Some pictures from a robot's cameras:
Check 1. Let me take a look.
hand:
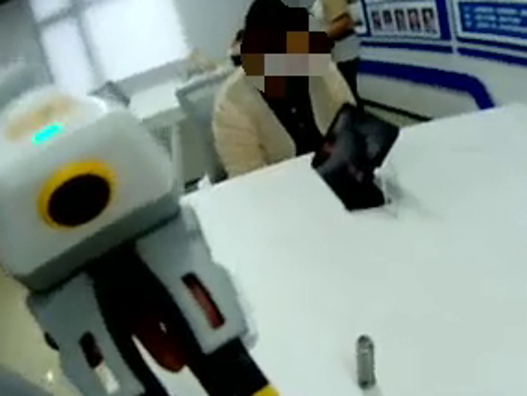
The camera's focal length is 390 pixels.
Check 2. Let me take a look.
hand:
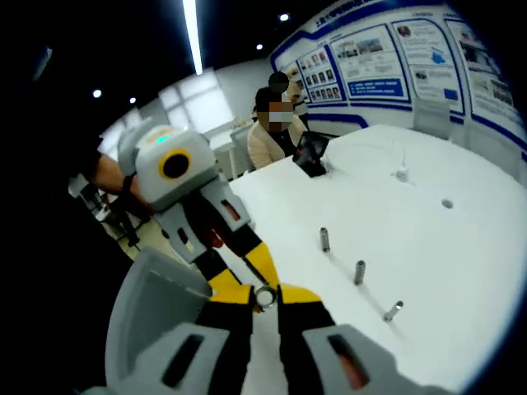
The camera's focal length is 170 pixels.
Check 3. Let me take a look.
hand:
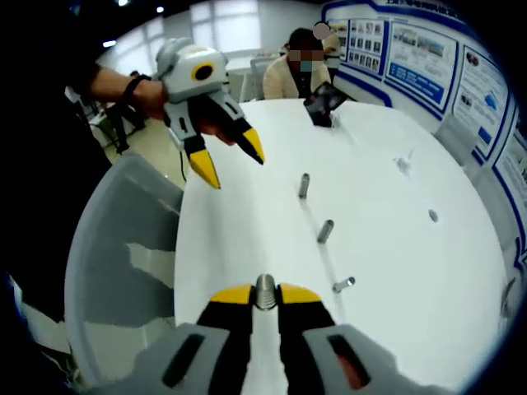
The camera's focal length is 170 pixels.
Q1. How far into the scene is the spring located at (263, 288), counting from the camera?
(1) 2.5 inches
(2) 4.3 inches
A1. 2

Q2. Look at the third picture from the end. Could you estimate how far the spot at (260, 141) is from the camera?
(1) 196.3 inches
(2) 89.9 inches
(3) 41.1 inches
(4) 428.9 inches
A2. 3

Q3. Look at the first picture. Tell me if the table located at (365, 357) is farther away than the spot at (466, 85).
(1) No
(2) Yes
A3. 1

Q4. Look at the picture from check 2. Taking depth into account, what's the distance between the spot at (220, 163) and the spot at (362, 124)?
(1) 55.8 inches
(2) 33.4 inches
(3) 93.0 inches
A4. 3

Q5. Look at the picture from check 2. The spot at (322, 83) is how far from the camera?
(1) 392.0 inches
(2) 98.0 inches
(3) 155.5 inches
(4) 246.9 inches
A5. 2

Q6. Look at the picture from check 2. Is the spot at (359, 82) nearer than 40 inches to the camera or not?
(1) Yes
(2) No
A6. 2

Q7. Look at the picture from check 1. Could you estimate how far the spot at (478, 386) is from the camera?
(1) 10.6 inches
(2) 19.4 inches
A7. 1

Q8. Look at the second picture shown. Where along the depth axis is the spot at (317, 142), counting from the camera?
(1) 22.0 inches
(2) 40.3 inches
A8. 1

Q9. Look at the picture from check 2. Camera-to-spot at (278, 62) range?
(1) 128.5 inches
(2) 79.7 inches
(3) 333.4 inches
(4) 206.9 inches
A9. 1

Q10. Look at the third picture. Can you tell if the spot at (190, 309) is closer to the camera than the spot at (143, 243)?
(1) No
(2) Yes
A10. 2

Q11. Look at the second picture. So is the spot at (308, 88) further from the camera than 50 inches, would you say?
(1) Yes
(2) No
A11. 1

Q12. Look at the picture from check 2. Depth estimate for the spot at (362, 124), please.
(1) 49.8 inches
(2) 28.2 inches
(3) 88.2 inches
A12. 3

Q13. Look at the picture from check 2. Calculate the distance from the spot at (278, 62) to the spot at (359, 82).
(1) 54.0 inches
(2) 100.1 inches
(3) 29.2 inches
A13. 2

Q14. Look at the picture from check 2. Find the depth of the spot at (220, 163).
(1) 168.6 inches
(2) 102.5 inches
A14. 2

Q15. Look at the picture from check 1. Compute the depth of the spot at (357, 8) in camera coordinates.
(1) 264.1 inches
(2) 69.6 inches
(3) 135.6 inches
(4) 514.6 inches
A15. 3

